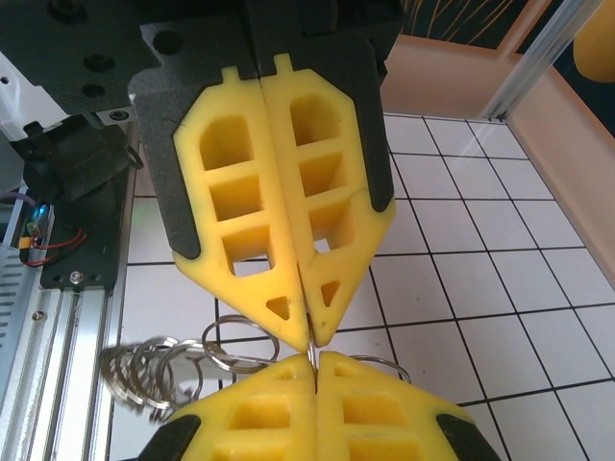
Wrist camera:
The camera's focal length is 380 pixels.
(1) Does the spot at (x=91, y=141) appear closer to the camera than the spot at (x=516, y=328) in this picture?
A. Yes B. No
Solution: A.
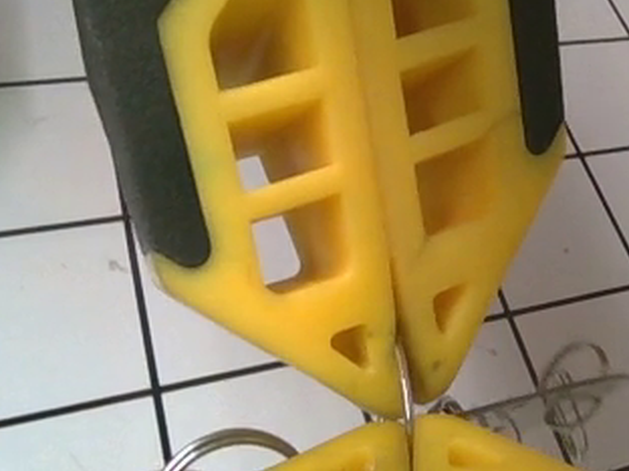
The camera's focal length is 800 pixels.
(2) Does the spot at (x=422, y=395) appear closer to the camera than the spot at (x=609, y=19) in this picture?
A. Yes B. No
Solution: A.
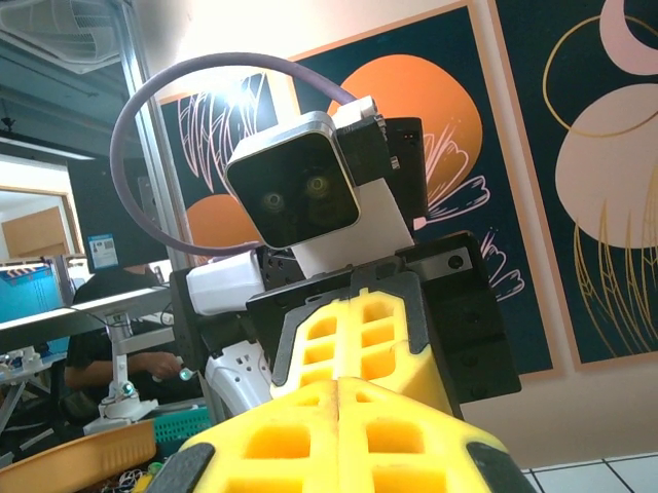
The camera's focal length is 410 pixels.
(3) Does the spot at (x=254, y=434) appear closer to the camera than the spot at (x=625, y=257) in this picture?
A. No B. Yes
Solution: B.
